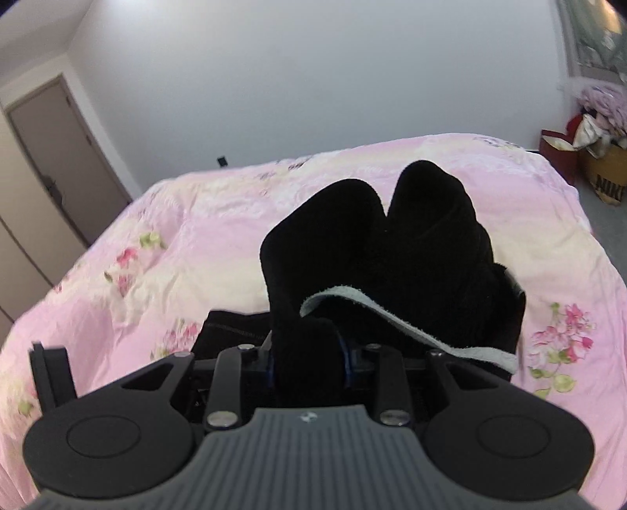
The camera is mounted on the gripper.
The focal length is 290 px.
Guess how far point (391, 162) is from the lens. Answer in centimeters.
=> ~65.8 centimeters
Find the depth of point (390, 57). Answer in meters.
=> ~1.255 meters
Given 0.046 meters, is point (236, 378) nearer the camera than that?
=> no
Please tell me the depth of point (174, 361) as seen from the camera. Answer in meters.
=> ~0.082 meters
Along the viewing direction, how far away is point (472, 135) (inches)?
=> ~25.2 inches
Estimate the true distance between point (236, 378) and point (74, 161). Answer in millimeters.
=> ~3432 millimeters
